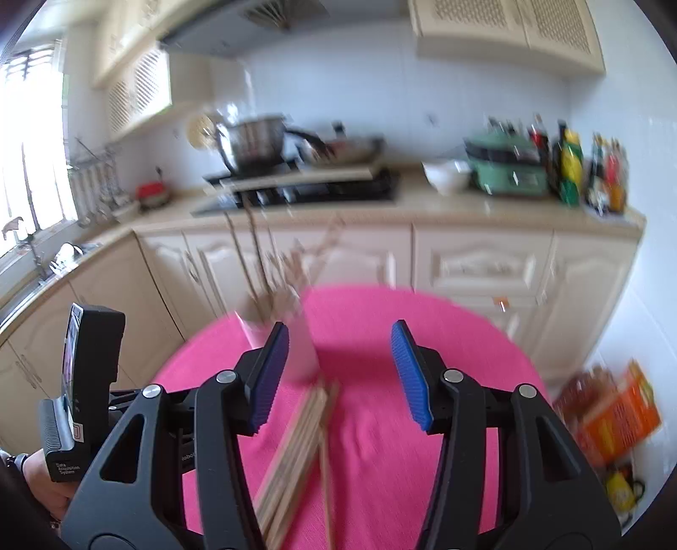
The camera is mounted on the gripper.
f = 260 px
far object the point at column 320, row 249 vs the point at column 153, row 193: the point at column 153, row 193
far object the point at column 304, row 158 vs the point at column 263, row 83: the point at column 263, row 83
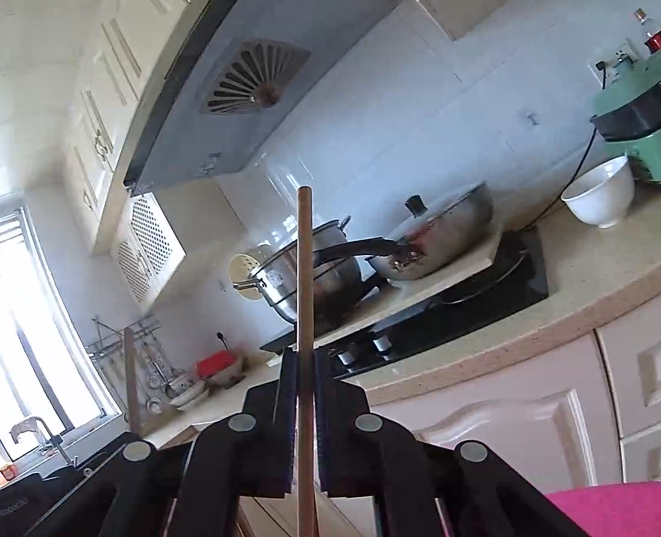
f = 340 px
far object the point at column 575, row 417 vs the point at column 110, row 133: the point at column 110, row 133
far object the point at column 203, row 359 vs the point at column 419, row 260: the point at column 203, row 359
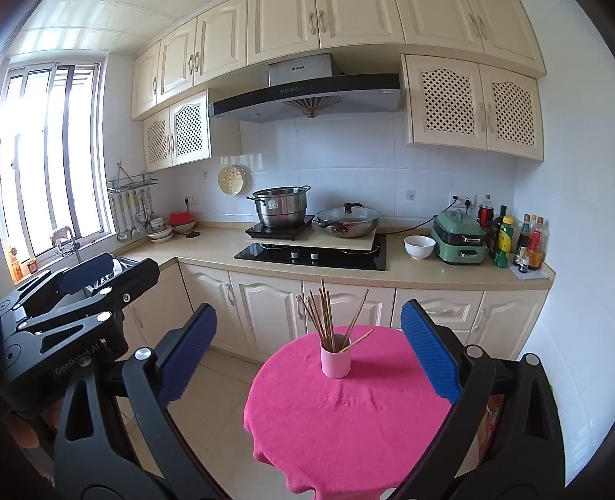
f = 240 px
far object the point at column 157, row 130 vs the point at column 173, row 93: the point at column 157, row 130
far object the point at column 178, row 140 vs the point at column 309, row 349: the point at column 178, row 140
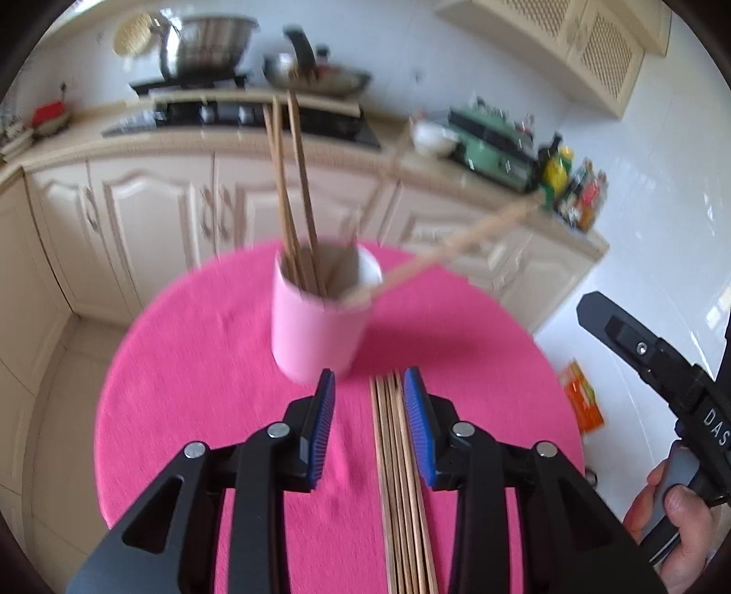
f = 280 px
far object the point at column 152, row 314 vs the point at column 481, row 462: the point at column 152, row 314
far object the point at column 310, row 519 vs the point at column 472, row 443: the point at column 310, row 519
